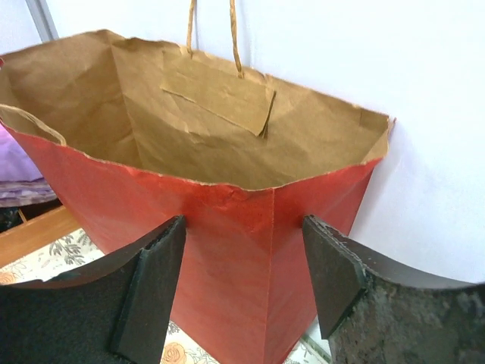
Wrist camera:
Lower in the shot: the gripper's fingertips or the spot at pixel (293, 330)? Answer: The spot at pixel (293, 330)
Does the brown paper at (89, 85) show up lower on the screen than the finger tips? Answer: No
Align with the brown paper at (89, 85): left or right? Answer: Left
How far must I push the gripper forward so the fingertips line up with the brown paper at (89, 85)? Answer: 217 millimetres
